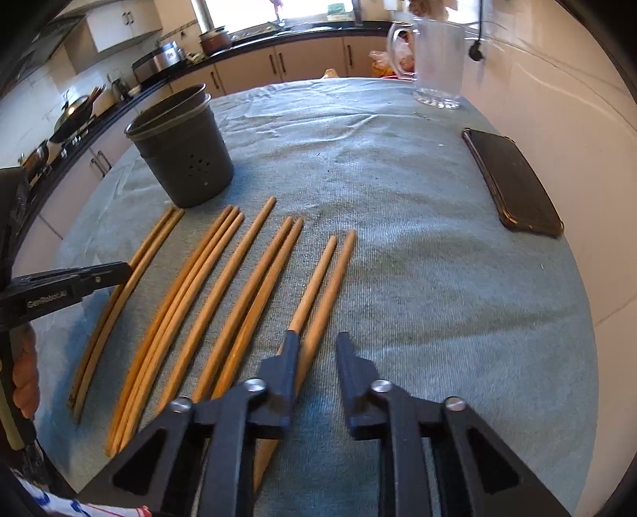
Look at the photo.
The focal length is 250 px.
- how far between the surface at (460, 251) and the surface at (481, 156)
- Roughly 13.8 centimeters.
- The surface at (291, 313) is how far from the camera?
- I'd estimate 14.4 centimeters.
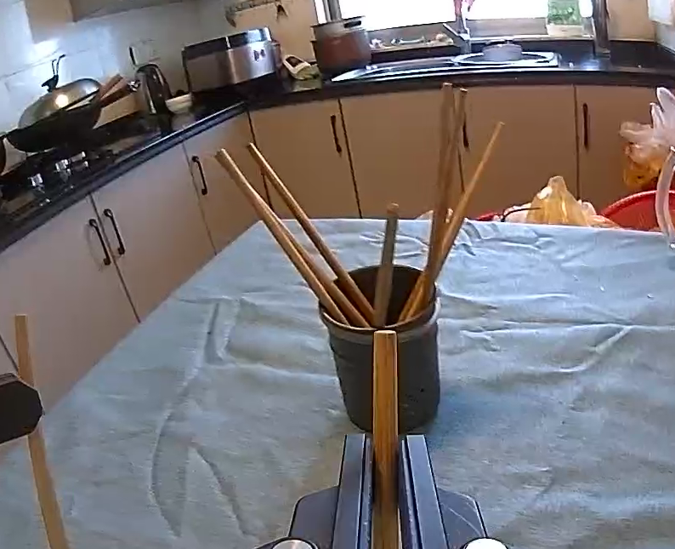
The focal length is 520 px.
- how far between the surface at (406, 152) and the surface at (94, 146)
- Roughly 98.1 centimeters.
- The surface at (302, 47) is how far from the camera?
- I'd estimate 212.2 centimeters.
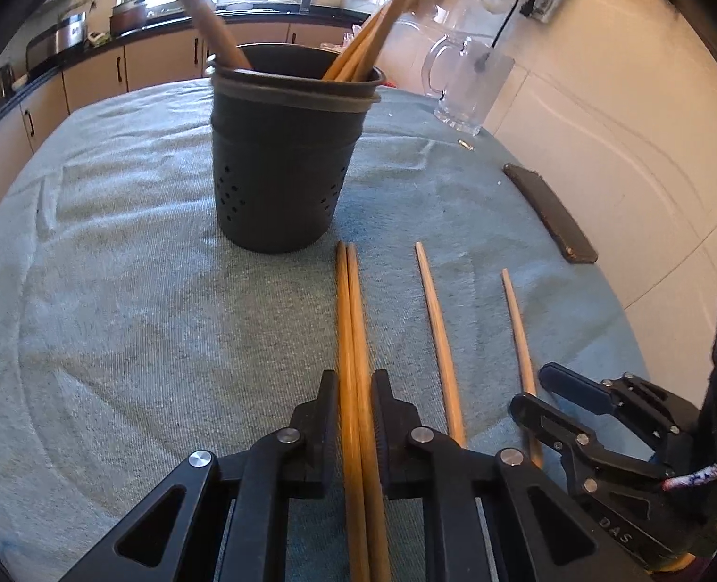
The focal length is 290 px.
- how far between the surface at (164, 459) and the surface at (532, 282)
- Roughly 26.9 centimeters.
- The surface at (532, 282) is how far from the camera?
- I'd estimate 21.0 centimeters.
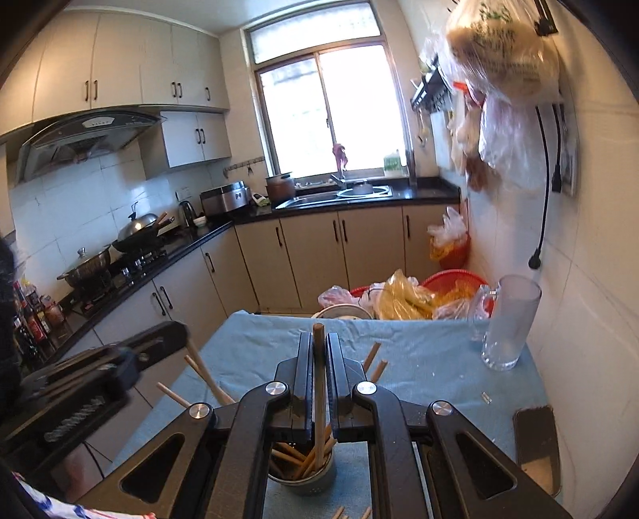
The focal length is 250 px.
- how far between the surface at (264, 334) and the surface at (405, 204)
- Roughly 105.2 centimeters.
- The surface at (264, 334) is how far from the camera?
- I'd estimate 53.6 centimeters.
